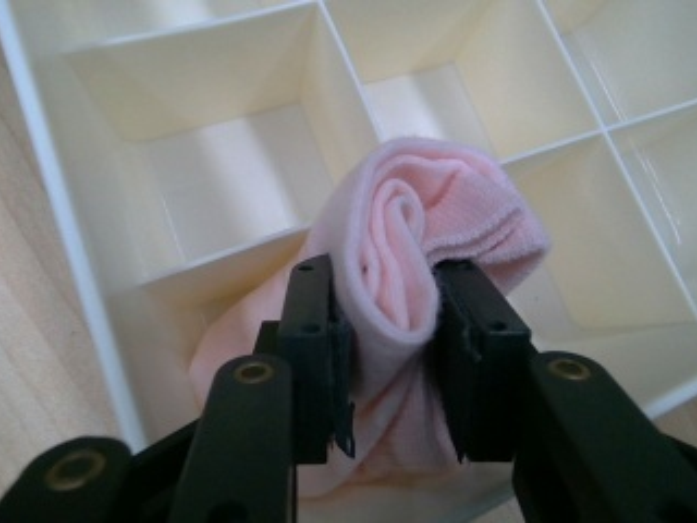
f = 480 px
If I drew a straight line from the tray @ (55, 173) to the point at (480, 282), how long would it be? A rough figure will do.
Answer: 7 cm.
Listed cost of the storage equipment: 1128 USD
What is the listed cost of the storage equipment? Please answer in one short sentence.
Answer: The listed cost is 1128 USD.
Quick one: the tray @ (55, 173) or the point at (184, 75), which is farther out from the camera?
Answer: The point at (184, 75).
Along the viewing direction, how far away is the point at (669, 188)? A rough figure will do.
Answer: 18 cm.
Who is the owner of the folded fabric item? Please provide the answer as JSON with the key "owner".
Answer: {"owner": "cannot be determined from the photo"}
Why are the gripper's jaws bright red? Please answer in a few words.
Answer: They are black, not red.
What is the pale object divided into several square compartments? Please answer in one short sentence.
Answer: It is a compartmented organizer tray.
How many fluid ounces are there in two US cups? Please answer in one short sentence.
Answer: There are 16 US fluid ounces in two US cups.
